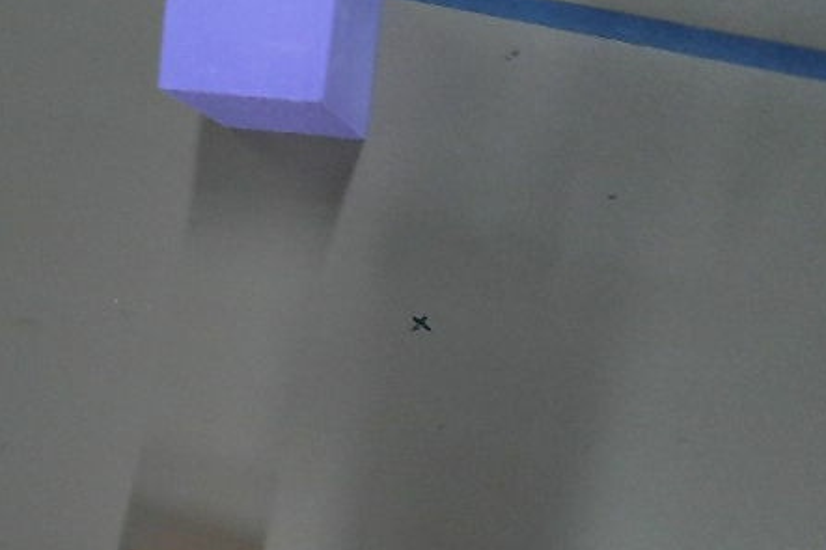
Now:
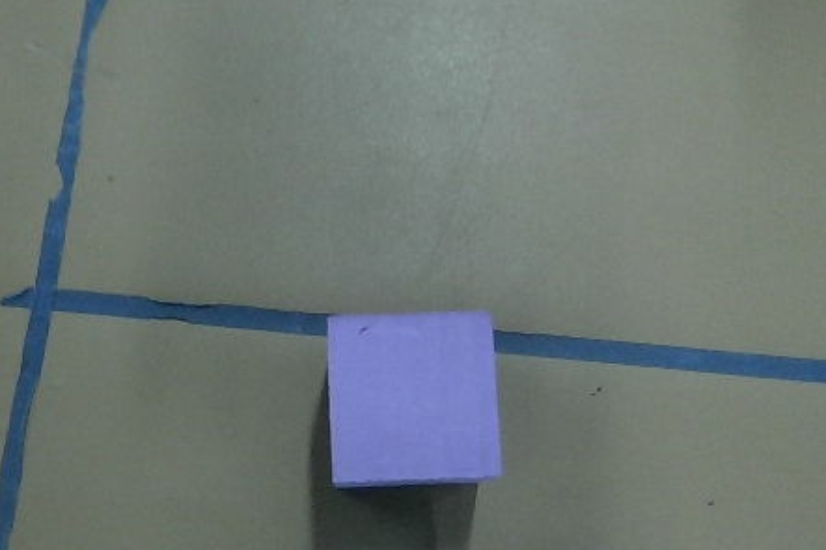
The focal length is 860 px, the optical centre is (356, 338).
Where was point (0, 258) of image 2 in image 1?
out of view
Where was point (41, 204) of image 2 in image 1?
out of view
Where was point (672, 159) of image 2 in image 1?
out of view
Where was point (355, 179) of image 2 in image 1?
out of view
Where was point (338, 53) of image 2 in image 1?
out of view
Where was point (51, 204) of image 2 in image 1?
out of view
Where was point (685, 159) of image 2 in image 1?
out of view
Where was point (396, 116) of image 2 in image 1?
out of view
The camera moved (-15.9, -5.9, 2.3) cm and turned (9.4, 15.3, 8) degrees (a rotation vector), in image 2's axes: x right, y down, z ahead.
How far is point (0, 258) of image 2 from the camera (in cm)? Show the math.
In image 1: out of view, so can't triangulate
Estimated depth ≈ 31.5 cm
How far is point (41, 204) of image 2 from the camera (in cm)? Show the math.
In image 1: out of view, so can't triangulate
Estimated depth ≈ 31.8 cm
